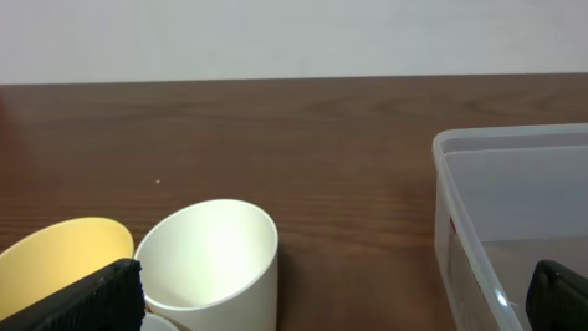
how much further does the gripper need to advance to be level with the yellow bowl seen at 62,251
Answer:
111 mm
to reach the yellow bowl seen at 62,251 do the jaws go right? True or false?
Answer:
False
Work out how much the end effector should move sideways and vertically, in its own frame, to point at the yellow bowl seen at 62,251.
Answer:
Left: 157 mm, down: 92 mm
